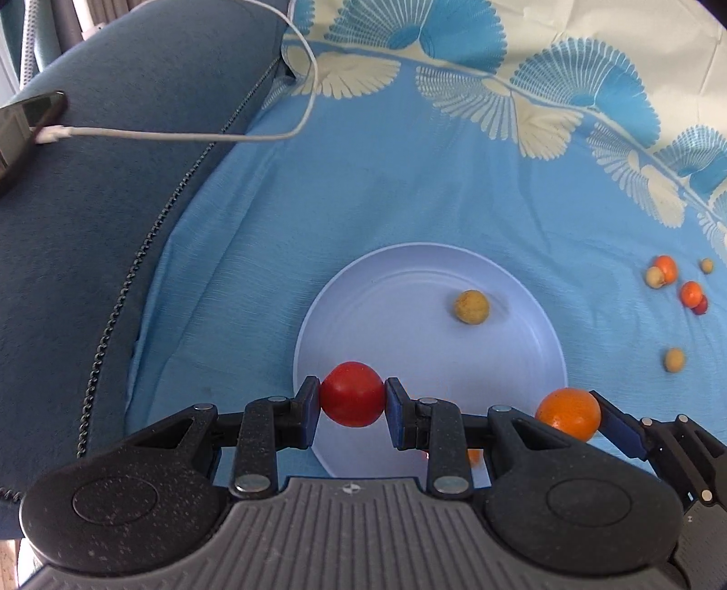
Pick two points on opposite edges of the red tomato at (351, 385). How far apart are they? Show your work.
Real size ≈ 2.8 cm
Endpoints: (351, 361), (351, 427)
Apparent size = 427 − 361 = 66 px
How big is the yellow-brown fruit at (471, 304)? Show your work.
Real size ≈ 2.6 cm
Endpoints: (471, 289), (471, 325)
Apparent size = 325 − 289 = 36 px
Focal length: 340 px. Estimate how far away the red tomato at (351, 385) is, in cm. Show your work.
Depth = focal length × real size / apparent size = 340 × 2.8 / 66 = 14.4 cm
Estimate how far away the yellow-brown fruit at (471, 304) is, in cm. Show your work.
Depth = focal length × real size / apparent size = 340 × 2.6 / 36 = 24.6 cm
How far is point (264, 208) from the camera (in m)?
0.283
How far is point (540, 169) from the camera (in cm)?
34.9
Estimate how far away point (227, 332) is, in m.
0.230
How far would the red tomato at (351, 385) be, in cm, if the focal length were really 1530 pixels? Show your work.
Depth = focal length × real size / apparent size = 1530 × 2.8 / 66 = 64.9 cm
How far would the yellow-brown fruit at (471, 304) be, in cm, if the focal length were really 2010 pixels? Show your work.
Depth = focal length × real size / apparent size = 2010 × 2.6 / 36 = 145.2 cm
